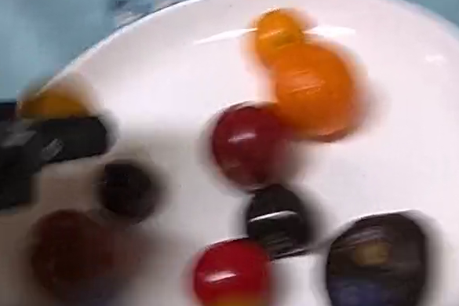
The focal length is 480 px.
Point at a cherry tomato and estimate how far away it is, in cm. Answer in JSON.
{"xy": [249, 140], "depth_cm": 20.2}
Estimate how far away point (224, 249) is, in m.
0.18
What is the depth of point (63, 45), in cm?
34.6
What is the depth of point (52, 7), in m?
0.39
